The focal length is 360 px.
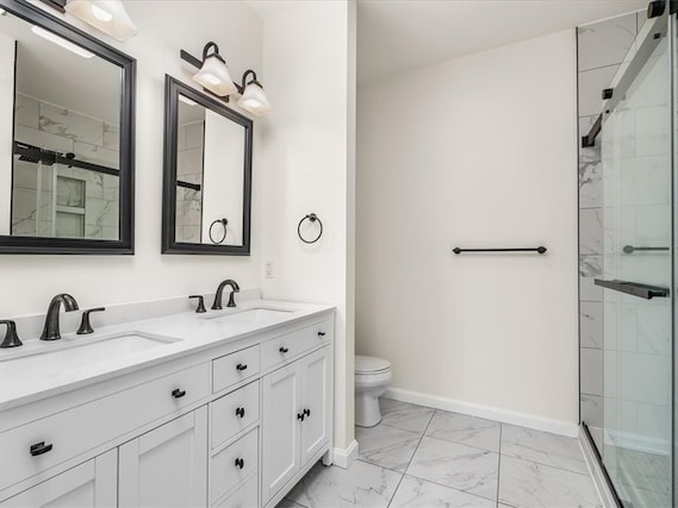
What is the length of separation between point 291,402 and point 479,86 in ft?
7.75

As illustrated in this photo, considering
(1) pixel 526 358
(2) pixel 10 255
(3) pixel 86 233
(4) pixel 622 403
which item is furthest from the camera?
(1) pixel 526 358

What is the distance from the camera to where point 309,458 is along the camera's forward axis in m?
1.65

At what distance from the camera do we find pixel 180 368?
1015 mm

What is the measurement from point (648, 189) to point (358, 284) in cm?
192

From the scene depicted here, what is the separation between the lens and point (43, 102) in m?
1.18

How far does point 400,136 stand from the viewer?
2.74 meters

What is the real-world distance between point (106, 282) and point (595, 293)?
2538 mm

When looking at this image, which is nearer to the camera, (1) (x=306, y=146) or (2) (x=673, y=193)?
(2) (x=673, y=193)

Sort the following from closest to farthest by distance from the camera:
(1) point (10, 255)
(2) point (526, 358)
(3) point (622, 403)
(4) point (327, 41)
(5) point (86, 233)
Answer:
(1) point (10, 255)
(5) point (86, 233)
(3) point (622, 403)
(4) point (327, 41)
(2) point (526, 358)

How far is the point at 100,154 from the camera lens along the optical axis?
52.8 inches

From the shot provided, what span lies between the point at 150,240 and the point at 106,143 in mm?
415

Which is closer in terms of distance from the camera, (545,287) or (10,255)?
(10,255)

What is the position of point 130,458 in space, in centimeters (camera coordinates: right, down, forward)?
(-52, 51, 88)

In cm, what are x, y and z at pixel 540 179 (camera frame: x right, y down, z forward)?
(129, -48, 232)

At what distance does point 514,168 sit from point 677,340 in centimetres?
148

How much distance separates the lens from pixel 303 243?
2026 mm

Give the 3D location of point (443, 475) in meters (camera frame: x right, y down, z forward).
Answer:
(0.52, 1.10, 1.79)

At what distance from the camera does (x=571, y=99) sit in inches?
88.8

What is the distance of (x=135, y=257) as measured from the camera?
1468 mm

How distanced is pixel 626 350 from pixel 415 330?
1.29 metres

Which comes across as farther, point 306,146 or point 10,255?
point 306,146

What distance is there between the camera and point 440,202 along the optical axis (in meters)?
2.60
